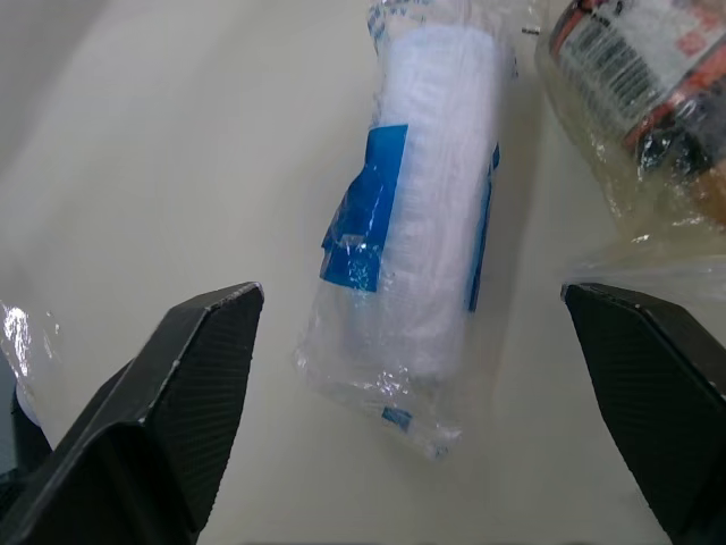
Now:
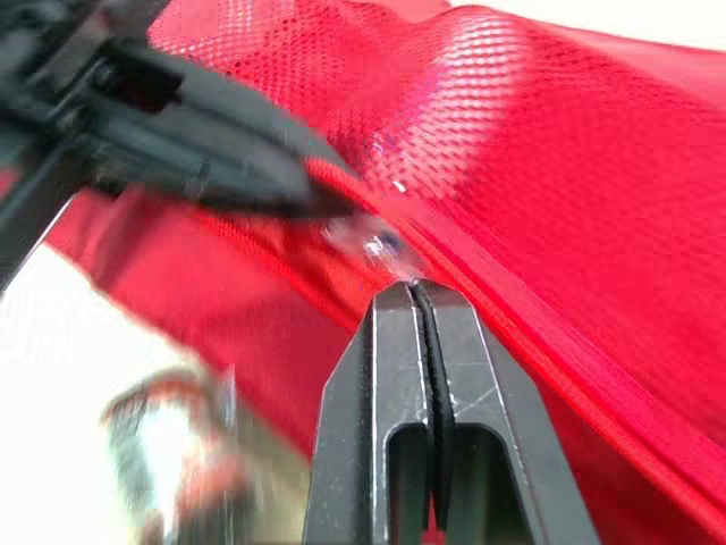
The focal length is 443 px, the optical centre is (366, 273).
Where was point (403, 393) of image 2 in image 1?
moved
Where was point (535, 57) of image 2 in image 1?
out of view
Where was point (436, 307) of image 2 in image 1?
moved
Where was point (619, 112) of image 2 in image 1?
out of view
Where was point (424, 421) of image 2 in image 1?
moved
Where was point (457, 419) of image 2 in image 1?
moved
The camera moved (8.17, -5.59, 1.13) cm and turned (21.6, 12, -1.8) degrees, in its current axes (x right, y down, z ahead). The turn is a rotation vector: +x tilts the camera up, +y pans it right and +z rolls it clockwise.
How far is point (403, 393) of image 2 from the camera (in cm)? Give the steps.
In image 1: it moved, so can't triangulate
Depth by eye ≈ 6.1 cm
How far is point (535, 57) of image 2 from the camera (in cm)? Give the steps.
In image 1: out of view, so can't triangulate
Depth by eye ≈ 13.7 cm
